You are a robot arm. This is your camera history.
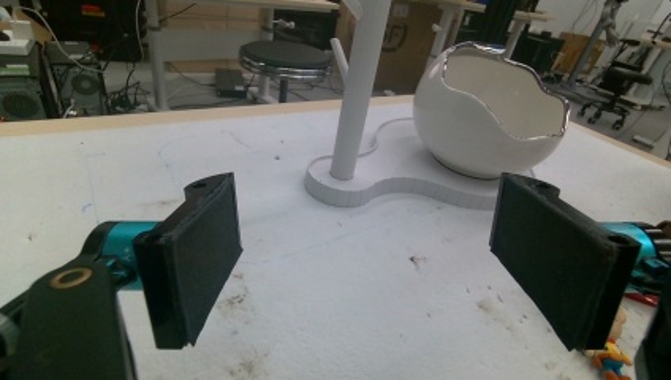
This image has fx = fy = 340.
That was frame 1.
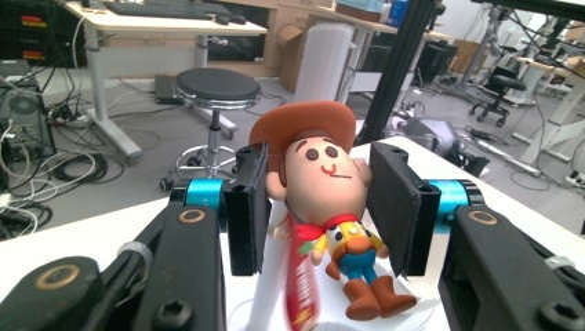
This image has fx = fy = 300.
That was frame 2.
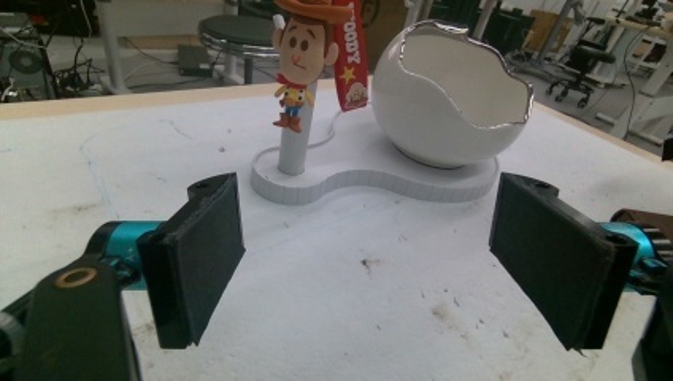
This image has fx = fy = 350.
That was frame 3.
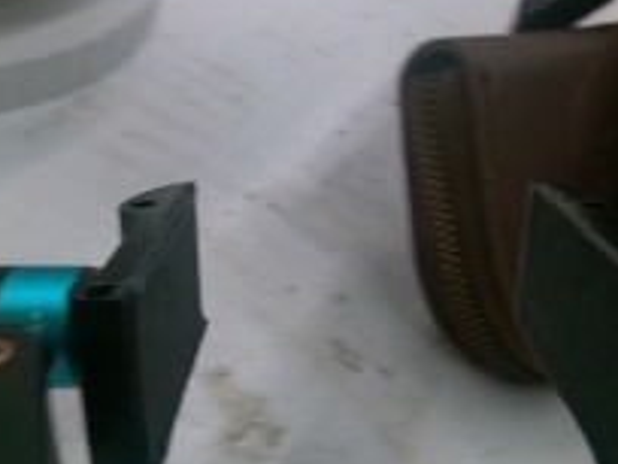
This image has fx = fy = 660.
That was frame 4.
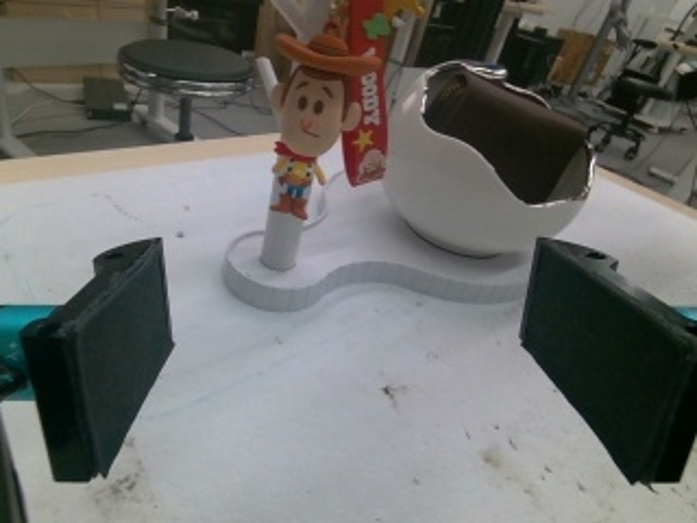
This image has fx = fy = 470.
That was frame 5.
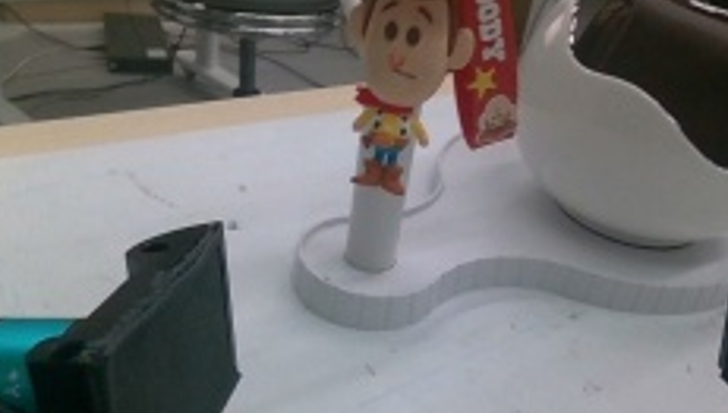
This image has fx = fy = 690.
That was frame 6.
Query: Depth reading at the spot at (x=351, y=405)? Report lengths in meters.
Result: Around 0.222 metres.
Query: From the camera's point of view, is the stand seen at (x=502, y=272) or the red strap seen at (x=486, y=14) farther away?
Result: The stand.
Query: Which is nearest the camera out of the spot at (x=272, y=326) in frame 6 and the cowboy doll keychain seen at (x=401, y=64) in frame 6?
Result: The cowboy doll keychain seen at (x=401, y=64) in frame 6.
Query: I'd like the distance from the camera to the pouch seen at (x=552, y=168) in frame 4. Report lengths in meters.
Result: Around 0.149 metres.
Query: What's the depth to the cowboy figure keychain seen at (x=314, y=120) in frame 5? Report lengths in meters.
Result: Around 0.180 metres.
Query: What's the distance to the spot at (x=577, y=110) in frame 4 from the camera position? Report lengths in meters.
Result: Around 0.155 metres.
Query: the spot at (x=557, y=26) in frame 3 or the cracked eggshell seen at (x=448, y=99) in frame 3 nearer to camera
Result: The cracked eggshell seen at (x=448, y=99) in frame 3.
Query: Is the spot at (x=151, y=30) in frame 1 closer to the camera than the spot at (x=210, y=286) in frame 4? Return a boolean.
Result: False
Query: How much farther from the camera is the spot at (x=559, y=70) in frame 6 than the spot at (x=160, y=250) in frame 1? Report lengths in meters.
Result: 0.212 metres.
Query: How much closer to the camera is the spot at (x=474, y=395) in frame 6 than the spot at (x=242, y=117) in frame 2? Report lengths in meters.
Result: 1.762 metres.
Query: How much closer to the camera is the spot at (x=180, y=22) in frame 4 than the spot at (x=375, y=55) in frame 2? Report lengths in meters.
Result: 1.962 metres.
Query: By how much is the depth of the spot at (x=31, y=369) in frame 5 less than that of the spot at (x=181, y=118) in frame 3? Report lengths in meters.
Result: 0.251 metres.
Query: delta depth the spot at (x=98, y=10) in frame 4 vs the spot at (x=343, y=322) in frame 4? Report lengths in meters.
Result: Around 0.031 metres.
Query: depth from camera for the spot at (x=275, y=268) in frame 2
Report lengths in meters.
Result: Around 0.201 metres.
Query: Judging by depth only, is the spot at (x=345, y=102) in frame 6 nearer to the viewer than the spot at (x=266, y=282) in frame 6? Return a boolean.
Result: False
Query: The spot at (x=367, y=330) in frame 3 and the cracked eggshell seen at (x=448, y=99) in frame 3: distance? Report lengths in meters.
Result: Around 0.166 metres.
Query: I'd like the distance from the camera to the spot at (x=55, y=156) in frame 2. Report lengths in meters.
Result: Around 1.322 metres.
